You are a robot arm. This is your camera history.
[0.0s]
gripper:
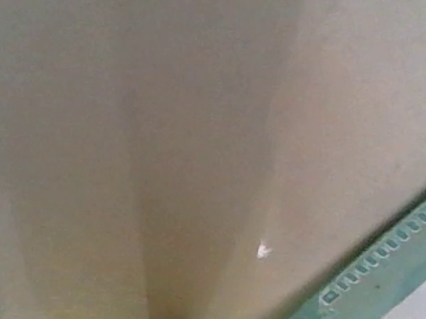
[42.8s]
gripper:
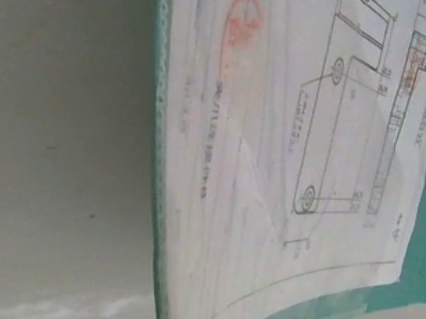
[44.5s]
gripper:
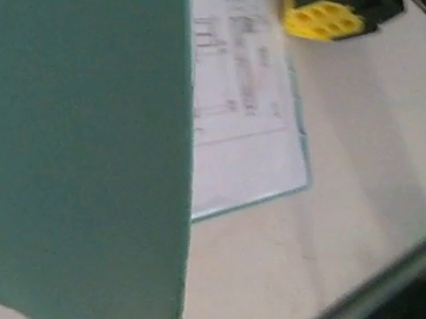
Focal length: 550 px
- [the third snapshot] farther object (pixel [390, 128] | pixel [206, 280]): pixel [390, 128]
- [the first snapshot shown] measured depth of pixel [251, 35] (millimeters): 64
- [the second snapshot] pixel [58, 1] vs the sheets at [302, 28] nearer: pixel [58, 1]
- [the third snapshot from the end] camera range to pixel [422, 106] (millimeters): 74
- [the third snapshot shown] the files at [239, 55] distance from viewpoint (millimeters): 384
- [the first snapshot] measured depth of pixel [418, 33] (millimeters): 68
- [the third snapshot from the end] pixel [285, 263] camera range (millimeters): 87
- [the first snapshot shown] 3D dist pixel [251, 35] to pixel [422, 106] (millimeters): 26
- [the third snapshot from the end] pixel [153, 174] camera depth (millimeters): 73
